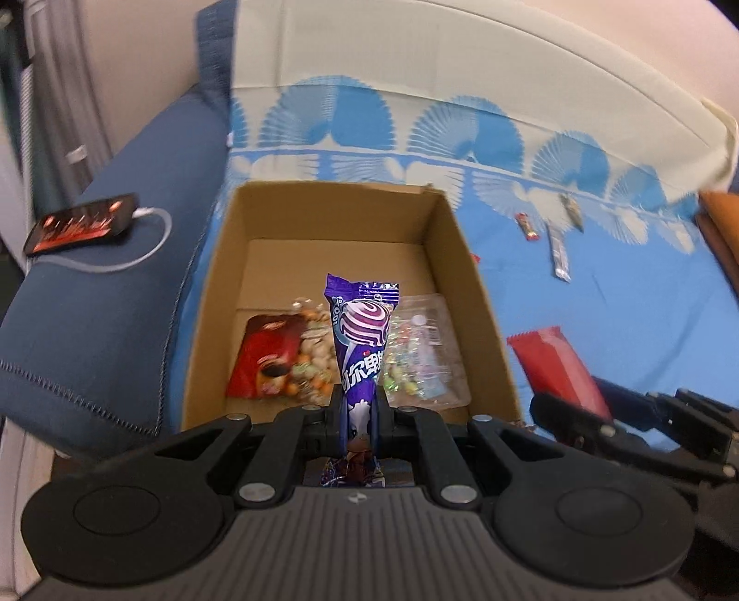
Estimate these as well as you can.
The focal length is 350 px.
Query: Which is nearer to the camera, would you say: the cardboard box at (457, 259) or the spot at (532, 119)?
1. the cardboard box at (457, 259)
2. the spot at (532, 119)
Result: 1.
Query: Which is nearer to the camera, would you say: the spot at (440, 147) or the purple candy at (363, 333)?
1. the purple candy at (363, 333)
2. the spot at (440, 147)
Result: 1.
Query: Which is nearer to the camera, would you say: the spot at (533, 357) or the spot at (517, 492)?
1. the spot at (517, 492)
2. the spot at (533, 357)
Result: 1.
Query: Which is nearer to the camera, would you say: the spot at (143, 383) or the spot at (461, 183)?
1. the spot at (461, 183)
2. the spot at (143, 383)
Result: 2.
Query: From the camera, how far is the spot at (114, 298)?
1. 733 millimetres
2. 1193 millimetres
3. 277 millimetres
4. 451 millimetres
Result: 3.
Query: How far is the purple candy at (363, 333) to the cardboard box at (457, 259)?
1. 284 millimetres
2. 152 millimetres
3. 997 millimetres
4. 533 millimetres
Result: 1.
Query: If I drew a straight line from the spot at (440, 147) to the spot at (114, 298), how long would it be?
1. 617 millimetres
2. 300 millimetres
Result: 1.
